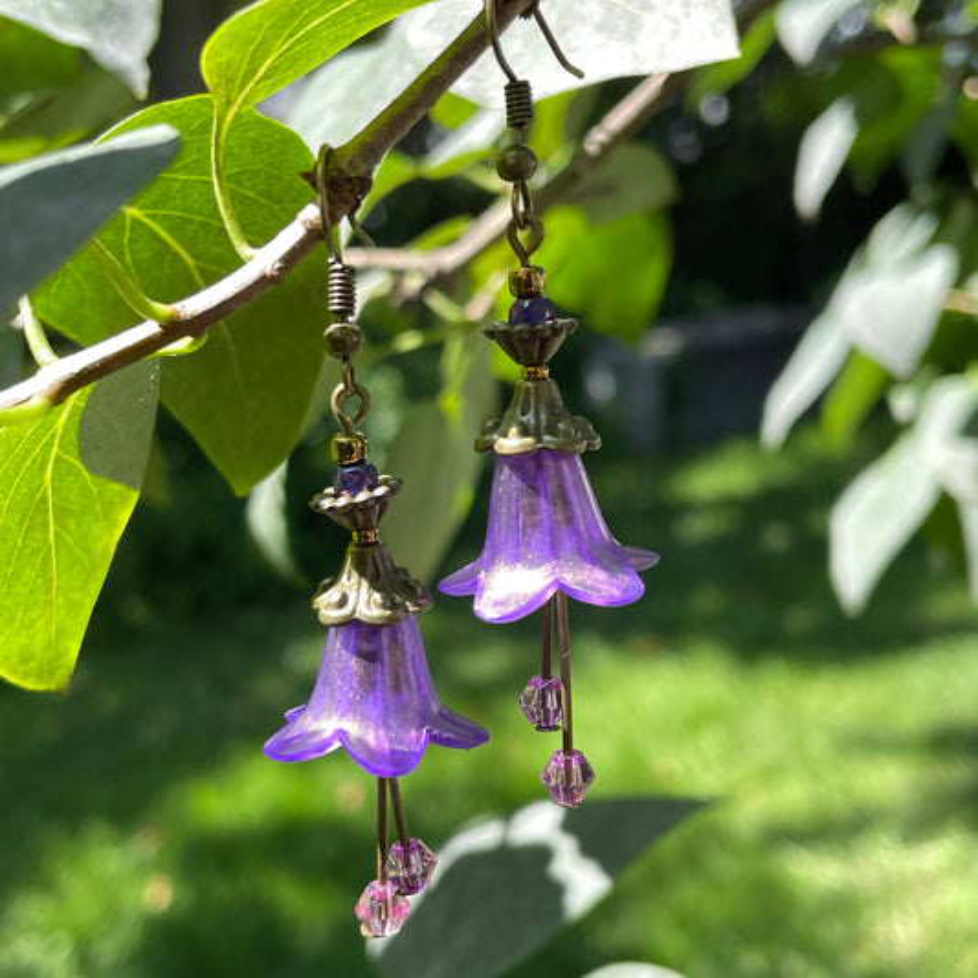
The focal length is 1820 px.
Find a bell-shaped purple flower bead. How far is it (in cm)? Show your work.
Location: (373, 703)
Opposite edges: (265, 745), (481, 727)
Span in pixels = √((481 − 265)² + (745 − 727)²) = 217 px
True span ≈ 1.7 cm
Depth = focal length × true span ÷ span in pixels = 1820 × 1.7 ÷ 217 = 14.3 cm
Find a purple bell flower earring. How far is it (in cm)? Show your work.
Location: (544, 490)
Opposite edges: (505, 66), (566, 804)
Span in pixels = √((566 − 505)² + (804 − 66)²) = 741 px
True span ≈ 5.9 cm
Depth = focal length × true span ÷ span in pixels = 1820 × 5.9 ÷ 741 = 14.5 cm
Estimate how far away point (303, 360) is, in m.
0.154
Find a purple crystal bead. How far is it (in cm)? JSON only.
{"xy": [380, 909], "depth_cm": 13.8}
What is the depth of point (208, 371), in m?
0.153
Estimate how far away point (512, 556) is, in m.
0.145
